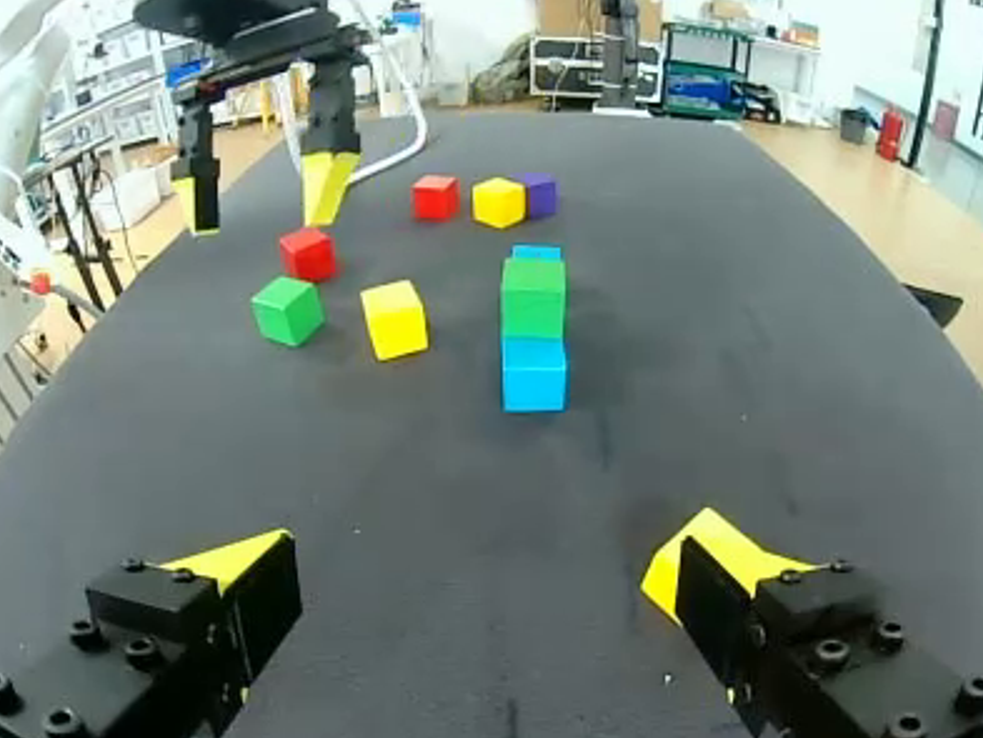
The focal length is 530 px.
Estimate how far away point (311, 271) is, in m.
0.36
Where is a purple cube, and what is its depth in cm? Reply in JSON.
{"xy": [541, 193], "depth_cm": 42.9}
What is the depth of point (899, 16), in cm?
305.0
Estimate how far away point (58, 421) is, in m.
0.25
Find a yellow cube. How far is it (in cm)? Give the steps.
Position in the image: (391, 316)
Endpoints: (388, 283), (405, 356)
Span in pixels = √((405 − 388)² + (356 − 283)²) = 75 px
Actual span ≈ 4.3 cm
Distance from the camera = focal length × actual span / span in pixels = 530 × 4.3 / 75 = 30.4 cm
